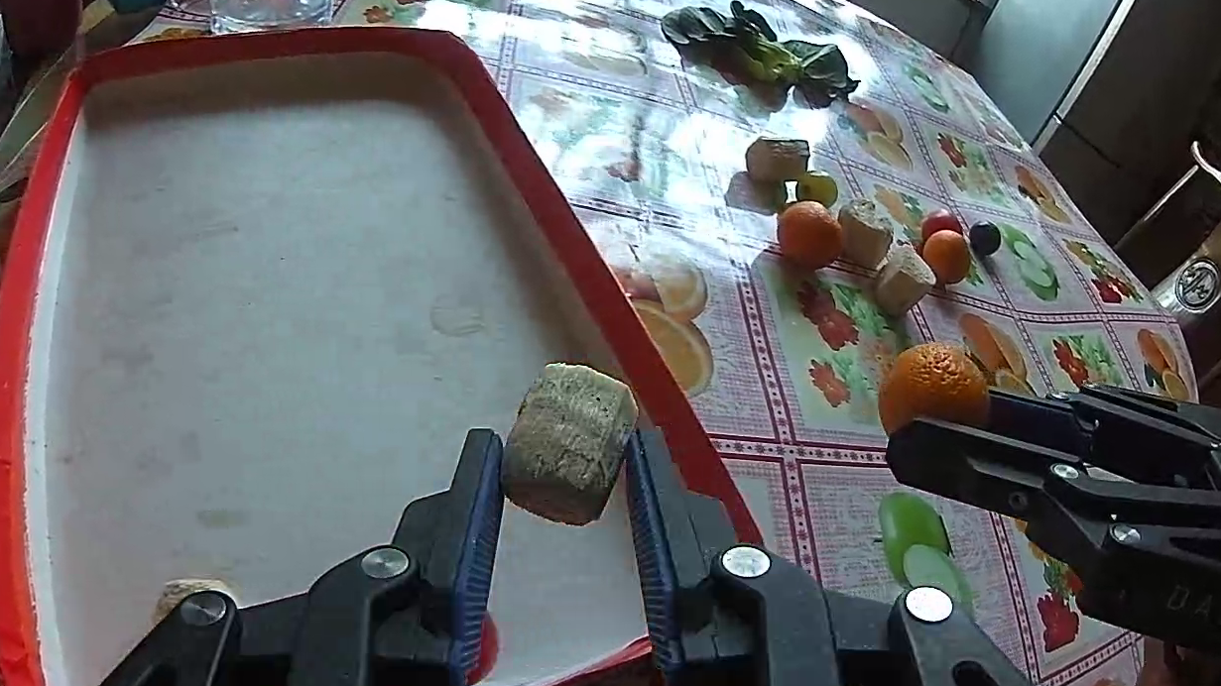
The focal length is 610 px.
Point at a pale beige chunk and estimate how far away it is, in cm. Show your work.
Location: (572, 427)
Edge pixels: (538, 514), (597, 370)
Size in pixels = √((597 − 538)² + (514 − 370)²) = 156 px
True size ≈ 3.1 cm
Distance = focal length × true size ÷ size in pixels = 610 × 3.1 ÷ 156 = 12.1 cm
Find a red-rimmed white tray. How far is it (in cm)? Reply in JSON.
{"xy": [292, 262], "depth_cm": 21.4}
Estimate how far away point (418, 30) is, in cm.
29.9
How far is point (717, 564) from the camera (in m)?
0.079
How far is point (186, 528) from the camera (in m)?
0.139
